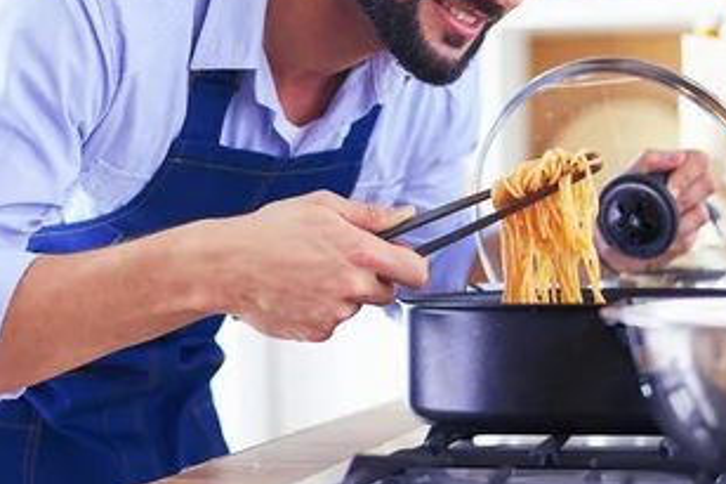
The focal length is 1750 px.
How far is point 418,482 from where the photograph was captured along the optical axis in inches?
44.6

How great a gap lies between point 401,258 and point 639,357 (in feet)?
0.94

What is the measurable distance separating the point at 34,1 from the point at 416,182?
0.70 metres

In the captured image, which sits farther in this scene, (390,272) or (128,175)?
(128,175)

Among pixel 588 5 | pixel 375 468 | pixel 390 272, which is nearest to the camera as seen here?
pixel 375 468

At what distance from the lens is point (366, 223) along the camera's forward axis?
4.66 feet

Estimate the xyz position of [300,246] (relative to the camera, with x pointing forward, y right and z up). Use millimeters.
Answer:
(1409, -50, -4)

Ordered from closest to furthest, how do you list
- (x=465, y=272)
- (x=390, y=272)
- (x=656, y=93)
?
(x=390, y=272), (x=656, y=93), (x=465, y=272)

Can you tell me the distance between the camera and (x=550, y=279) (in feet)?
5.15

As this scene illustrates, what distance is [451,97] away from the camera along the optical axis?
2.31 meters

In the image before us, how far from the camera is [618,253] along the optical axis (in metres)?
1.75

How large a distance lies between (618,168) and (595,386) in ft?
1.94

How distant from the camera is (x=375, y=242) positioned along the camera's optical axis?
138 centimetres

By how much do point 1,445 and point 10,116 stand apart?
40 cm

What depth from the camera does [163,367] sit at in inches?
78.9

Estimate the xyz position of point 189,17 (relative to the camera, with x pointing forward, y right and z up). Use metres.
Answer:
(1.89, -0.18, 0.24)

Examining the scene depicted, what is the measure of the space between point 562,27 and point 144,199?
2.27m

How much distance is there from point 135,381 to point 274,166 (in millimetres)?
287

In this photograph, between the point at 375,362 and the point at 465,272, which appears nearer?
the point at 465,272

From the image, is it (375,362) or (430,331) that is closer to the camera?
(430,331)

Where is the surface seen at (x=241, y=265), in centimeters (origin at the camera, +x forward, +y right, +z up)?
(147, -10, -2)

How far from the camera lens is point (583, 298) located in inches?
62.9

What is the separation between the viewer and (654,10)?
3.87m
